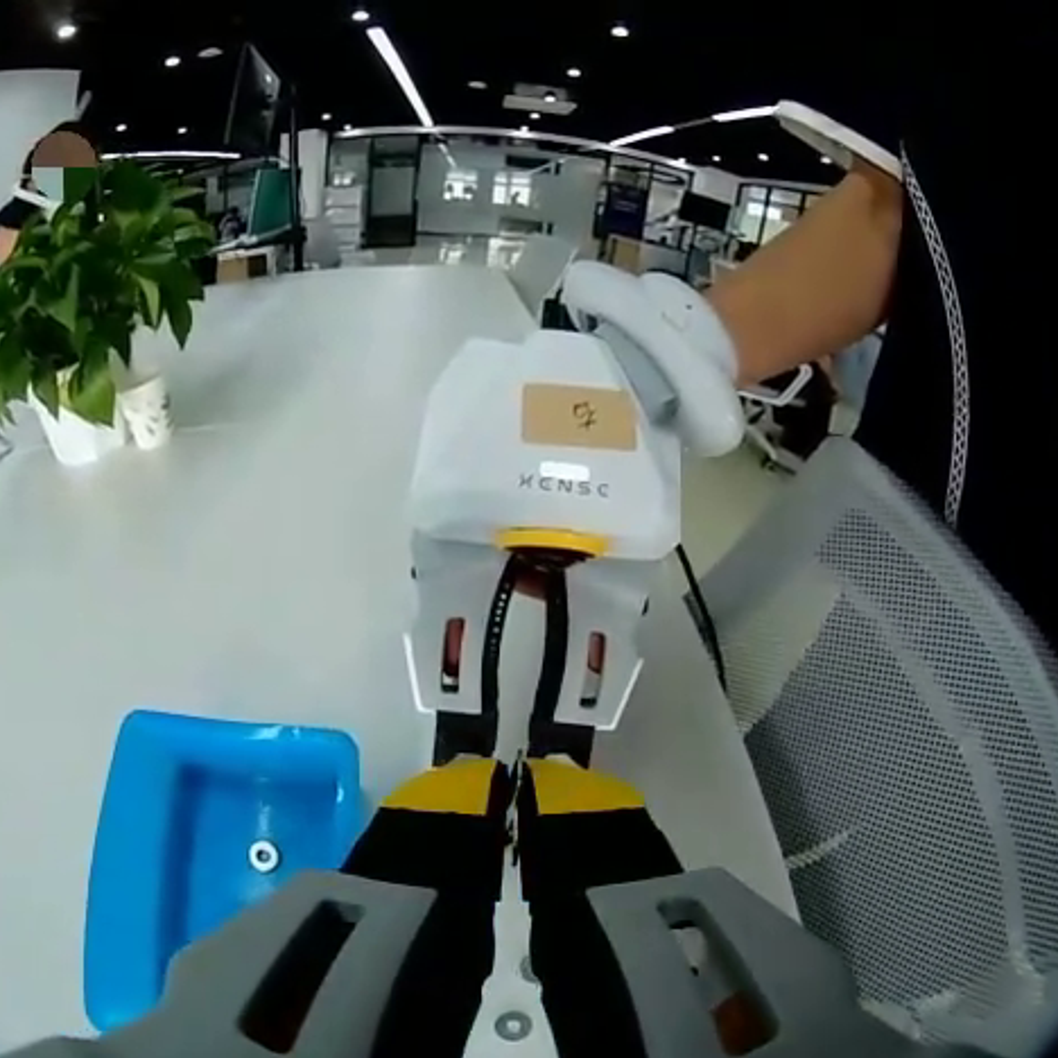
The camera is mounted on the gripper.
How much does the tan label @ column 577, row 417 measure along its longest side?
[A] 2.5 cm [B] 3.8 cm
A
Given the blue container and the tan label @ column 577, row 417, return the one farther from the camera.
[A] the tan label [B] the blue container
B
